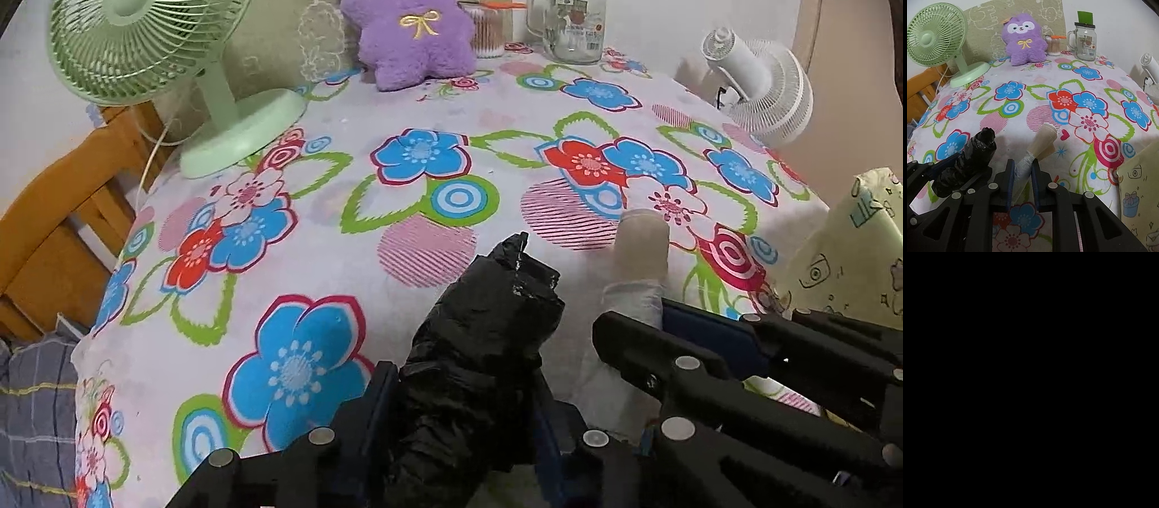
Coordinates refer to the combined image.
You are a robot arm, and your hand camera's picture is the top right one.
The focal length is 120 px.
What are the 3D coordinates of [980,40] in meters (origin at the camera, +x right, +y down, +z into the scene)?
(-0.204, -0.364, 0.370)

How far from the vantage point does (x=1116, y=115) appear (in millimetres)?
181

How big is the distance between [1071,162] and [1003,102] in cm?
17.1

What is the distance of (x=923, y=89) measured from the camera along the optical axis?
440 millimetres

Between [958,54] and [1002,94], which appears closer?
[1002,94]

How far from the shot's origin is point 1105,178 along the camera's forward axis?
4.76 inches

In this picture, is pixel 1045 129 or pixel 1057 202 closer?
pixel 1057 202

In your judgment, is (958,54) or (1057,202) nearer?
(1057,202)

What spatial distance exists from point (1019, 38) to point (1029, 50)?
0.053 m

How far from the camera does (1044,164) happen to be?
0.145 m

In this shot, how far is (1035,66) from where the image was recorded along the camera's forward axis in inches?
13.23

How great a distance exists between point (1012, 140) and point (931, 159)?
6.74 inches

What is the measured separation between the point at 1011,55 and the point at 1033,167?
35.9 cm

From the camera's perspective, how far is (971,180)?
0.099 m

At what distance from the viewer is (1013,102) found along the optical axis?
0.230 metres

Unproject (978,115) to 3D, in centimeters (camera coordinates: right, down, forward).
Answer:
(-10.9, -2.3, 22.2)

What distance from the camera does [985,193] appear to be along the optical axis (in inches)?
2.53
